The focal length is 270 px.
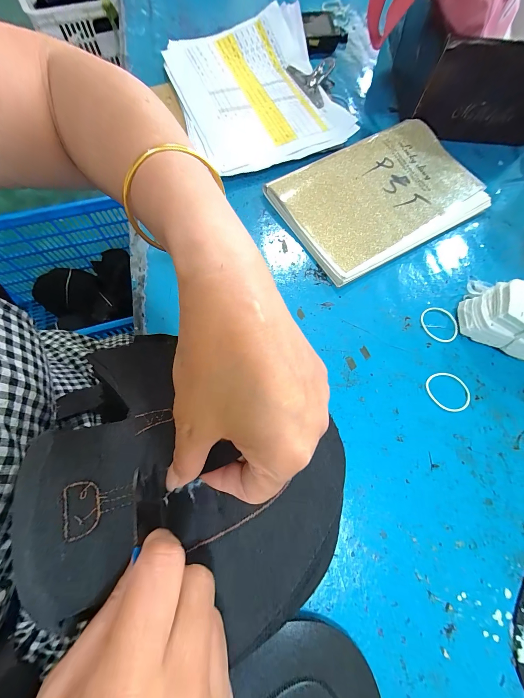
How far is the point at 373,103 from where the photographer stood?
1.503ft

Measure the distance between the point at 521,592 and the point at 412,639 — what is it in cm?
10.1

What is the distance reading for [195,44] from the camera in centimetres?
45.6

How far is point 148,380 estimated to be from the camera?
0.182 meters

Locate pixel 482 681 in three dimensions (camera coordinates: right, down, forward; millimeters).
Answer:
(169, 255, 203)

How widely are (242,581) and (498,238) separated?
1.534 ft

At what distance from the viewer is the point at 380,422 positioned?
0.876ft

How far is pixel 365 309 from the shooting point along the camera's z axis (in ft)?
1.019

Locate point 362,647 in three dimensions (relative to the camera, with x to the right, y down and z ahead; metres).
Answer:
(0.079, 0.235, 0.208)

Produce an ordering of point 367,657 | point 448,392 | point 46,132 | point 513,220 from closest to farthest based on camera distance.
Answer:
point 46,132 → point 367,657 → point 448,392 → point 513,220

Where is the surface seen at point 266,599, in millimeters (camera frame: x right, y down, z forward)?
(2, 135, 143)

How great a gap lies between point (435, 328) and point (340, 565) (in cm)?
25.8

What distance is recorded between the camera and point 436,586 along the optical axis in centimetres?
22.2

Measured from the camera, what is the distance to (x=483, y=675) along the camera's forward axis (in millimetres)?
204

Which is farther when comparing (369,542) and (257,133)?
(257,133)

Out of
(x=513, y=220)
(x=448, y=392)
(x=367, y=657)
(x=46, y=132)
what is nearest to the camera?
(x=46, y=132)

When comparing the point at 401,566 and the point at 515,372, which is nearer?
the point at 401,566

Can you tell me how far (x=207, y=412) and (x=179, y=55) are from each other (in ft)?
2.158

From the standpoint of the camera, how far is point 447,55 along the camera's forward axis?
33.0 cm

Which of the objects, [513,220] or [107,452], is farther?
[513,220]

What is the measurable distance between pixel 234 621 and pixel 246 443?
0.338 ft

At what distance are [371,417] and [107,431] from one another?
232mm

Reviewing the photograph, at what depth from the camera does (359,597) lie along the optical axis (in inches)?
8.67
